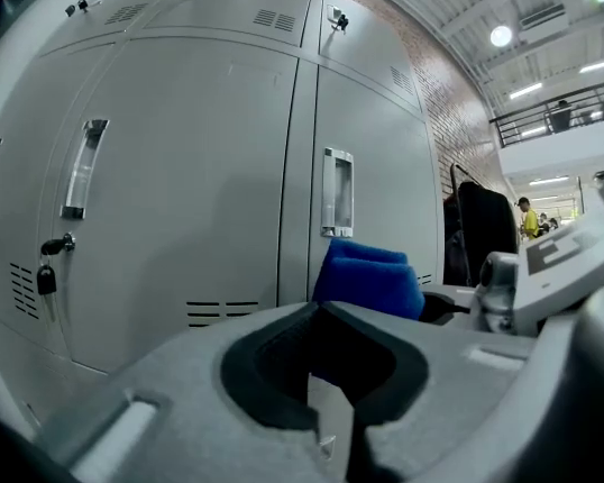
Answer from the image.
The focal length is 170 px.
Distance (the surface at <256, 285>, the surface at <399, 129>) (m) ... 0.32
lens-to-surface at <256, 285> distance (m) ... 0.16
measured depth of the surface at <180, 167> (m) ... 0.13
shallower of the surface at <466, 140> and the surface at <399, 129> ... surface at <399, 129>
the surface at <466, 138> camera distance (m) ... 1.24
